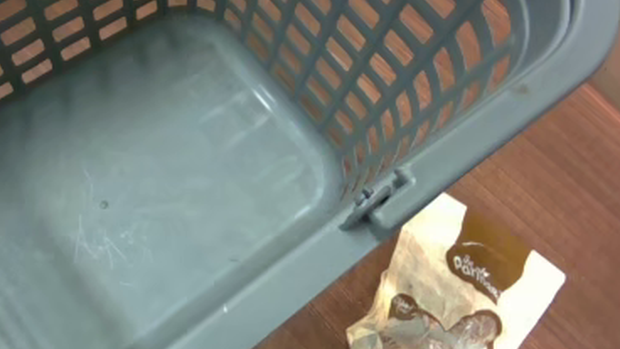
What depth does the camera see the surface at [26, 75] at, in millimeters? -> 411 mm
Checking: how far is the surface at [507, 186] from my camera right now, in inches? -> 21.2 in
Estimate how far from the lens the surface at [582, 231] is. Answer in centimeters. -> 53.7 cm
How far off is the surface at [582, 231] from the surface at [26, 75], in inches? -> 20.0 in
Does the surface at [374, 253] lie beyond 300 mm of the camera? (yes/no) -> yes
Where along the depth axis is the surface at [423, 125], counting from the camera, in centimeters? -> 34.0 cm
